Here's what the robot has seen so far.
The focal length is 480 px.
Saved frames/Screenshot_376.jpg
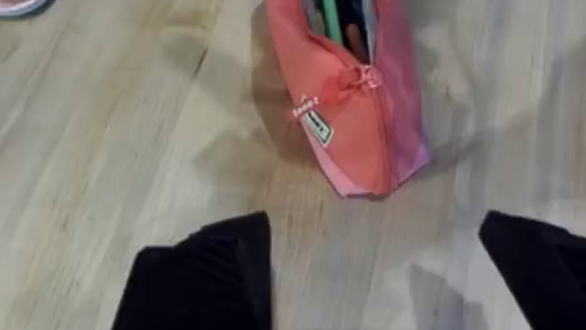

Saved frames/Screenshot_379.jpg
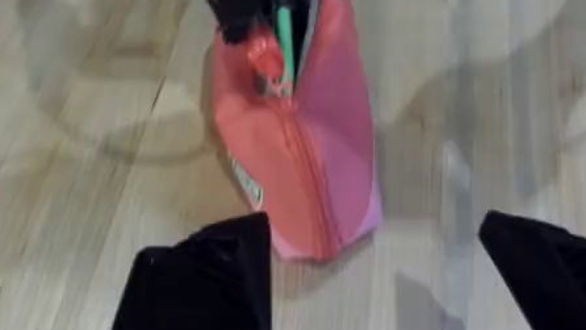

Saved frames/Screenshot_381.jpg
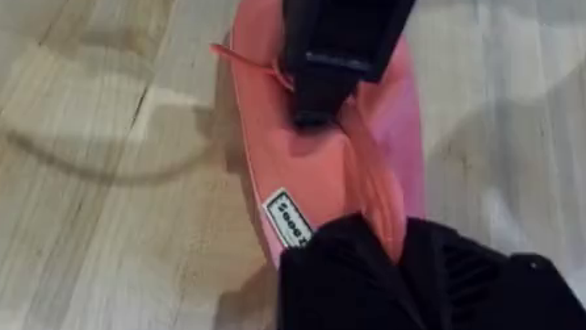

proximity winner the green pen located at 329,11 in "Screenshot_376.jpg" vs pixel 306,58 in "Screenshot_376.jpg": pixel 306,58 in "Screenshot_376.jpg"
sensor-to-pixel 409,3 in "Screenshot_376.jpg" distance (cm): 45
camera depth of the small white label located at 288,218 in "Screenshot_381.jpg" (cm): 21
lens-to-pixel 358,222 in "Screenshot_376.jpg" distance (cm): 36
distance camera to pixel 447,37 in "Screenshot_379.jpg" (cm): 43
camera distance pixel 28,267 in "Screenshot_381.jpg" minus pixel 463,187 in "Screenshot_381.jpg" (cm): -9
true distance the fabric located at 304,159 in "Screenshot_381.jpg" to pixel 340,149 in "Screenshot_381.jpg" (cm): 2
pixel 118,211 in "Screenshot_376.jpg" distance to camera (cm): 37
